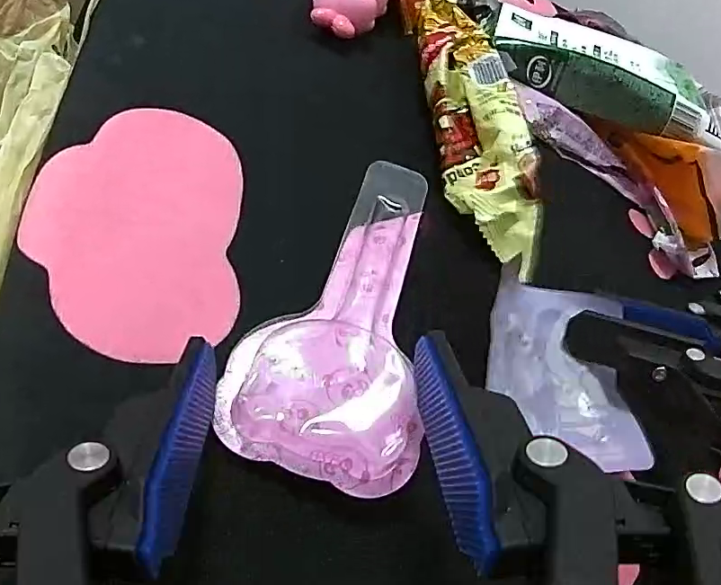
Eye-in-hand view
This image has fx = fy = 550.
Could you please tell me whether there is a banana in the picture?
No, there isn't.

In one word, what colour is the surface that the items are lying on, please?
Black

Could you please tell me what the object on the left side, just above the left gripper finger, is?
A flat pink shape with rounded lobes

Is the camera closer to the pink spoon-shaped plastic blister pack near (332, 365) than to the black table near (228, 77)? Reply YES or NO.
YES

